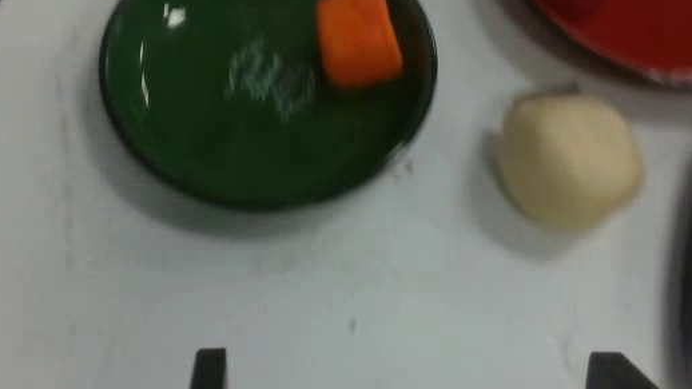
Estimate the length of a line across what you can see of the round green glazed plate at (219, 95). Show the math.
Actual size ≈ 21.6 cm
Opposite edges: (100, 68), (436, 68)
Size in the image = 436 - 100 = 336 px
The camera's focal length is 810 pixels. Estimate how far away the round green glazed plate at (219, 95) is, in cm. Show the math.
Distance = focal length × actual size / size in the image = 810 × 21.6 / 336 = 52.1 cm
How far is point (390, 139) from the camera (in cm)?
51.1
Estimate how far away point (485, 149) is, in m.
0.531
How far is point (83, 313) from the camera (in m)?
0.489
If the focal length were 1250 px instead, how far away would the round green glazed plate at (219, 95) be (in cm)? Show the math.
Distance = focal length × actual size / size in the image = 1250 × 21.6 / 336 = 80.4 cm
